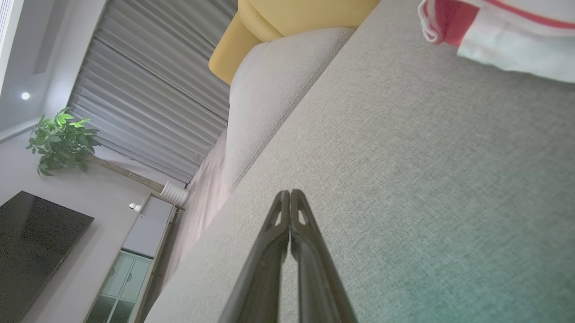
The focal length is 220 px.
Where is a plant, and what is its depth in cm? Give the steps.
Pixel: (61, 143)
Edges: (58, 112), (65, 169)
Apparent span = √((65 - 58)² + (169 - 112)²) = 57 px
Real span ≈ 70.6 cm
Depth = focal length · real span / apparent span = 220 · 70.6 / 57 = 272.5 cm
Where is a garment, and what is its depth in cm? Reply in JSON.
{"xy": [494, 31], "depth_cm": 11.2}
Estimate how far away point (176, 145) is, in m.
3.695
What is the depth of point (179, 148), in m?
3.736
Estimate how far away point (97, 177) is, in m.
2.959
